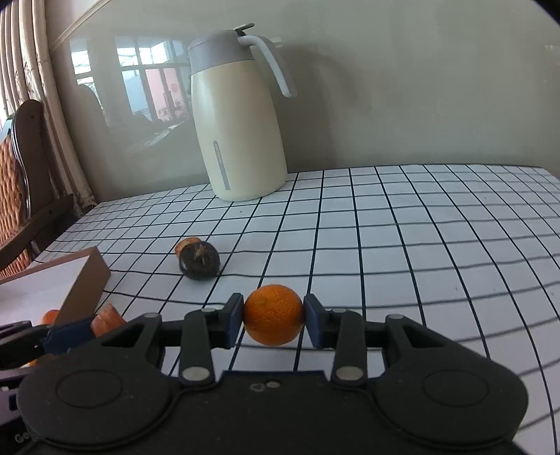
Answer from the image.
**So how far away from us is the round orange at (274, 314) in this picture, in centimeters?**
~12.0 centimeters

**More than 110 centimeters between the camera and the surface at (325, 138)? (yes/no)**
no

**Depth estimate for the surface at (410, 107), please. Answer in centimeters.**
~38.2 centimeters

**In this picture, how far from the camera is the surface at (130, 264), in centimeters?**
~31.6 centimeters

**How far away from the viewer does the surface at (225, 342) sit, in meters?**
~0.093 meters

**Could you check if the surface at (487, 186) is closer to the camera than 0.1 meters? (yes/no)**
no

